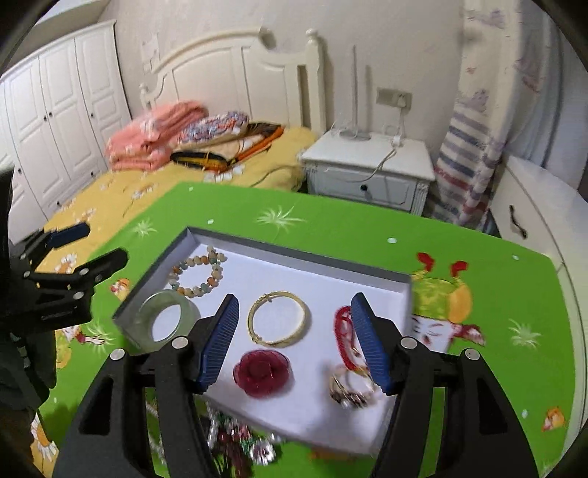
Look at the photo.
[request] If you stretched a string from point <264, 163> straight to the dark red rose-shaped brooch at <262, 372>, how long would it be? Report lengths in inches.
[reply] about 33.0 inches
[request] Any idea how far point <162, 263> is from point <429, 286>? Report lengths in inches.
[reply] about 13.0 inches
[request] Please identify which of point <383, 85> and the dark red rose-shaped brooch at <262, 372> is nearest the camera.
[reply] the dark red rose-shaped brooch at <262, 372>
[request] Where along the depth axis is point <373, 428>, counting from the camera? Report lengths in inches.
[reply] about 5.1 inches
